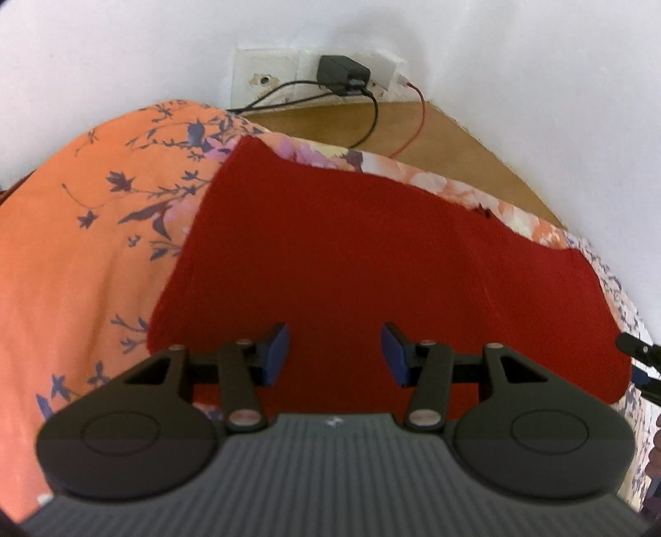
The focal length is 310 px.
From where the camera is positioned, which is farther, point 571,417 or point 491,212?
point 491,212

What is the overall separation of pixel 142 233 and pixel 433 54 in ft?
1.84

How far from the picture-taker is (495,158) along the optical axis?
50.0 centimetres

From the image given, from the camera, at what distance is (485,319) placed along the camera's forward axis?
227mm

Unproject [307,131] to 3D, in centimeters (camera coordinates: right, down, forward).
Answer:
(-3.2, -16.8, 38.6)

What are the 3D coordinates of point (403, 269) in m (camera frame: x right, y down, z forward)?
(0.056, 0.009, 0.237)

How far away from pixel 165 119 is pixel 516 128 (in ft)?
1.80

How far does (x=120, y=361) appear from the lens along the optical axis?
160mm

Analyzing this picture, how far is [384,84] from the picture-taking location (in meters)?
0.40

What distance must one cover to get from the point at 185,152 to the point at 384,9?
349mm

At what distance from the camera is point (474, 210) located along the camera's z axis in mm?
338

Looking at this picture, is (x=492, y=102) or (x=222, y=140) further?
(x=492, y=102)

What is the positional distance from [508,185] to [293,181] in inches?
15.32

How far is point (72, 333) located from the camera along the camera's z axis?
0.15m

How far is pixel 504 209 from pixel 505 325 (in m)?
0.20

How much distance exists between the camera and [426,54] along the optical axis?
45.8 centimetres

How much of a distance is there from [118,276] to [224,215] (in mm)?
99

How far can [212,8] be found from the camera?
9.00 inches

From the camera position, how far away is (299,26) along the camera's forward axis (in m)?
0.31

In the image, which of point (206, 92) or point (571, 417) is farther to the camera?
point (206, 92)

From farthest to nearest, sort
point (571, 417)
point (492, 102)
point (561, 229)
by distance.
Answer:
1. point (492, 102)
2. point (561, 229)
3. point (571, 417)

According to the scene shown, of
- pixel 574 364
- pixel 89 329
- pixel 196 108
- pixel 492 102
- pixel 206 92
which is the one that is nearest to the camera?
pixel 89 329

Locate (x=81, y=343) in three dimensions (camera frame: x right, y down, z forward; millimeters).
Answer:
(-175, 60, 154)
